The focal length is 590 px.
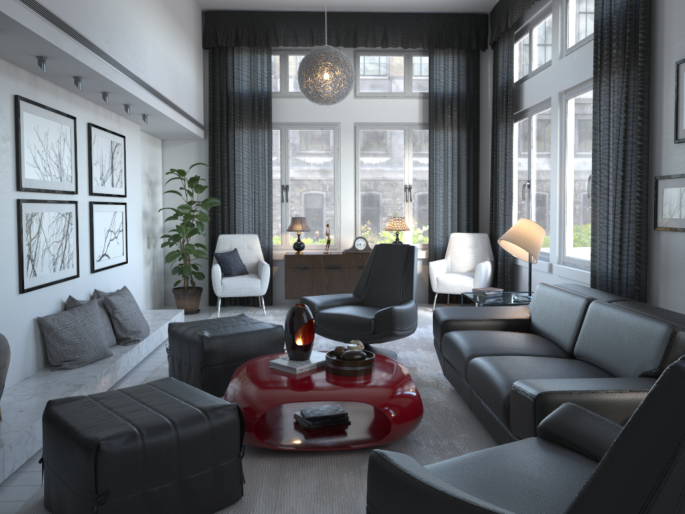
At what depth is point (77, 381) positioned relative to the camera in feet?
10.7

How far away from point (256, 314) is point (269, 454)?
11.7 ft

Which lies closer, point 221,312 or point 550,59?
point 550,59

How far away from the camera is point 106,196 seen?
15.1 ft

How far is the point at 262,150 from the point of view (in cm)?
664

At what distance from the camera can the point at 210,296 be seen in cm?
670

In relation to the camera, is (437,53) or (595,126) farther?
(437,53)

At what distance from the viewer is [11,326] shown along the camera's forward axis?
3185 mm

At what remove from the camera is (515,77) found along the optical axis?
20.8 feet

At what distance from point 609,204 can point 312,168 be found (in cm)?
357

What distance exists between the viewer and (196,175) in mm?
6404

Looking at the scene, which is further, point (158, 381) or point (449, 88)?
point (449, 88)

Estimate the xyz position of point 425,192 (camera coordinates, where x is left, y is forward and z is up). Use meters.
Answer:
(-0.96, 6.90, 0.47)

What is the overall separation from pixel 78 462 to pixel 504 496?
4.34ft

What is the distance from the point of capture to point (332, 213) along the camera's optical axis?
22.5 feet

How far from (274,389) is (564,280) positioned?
126 inches

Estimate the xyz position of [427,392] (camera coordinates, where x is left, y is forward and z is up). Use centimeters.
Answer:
(-51, 351, -94)

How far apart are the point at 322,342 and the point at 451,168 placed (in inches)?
114

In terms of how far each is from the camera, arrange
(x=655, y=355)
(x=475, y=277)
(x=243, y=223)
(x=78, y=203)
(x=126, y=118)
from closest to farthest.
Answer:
(x=655, y=355), (x=78, y=203), (x=126, y=118), (x=475, y=277), (x=243, y=223)

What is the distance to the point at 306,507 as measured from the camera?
85.2 inches

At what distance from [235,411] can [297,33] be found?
5.22m

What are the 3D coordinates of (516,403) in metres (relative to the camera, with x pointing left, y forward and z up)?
(-0.68, 2.32, -0.66)

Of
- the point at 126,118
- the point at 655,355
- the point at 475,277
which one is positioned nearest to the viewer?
the point at 655,355
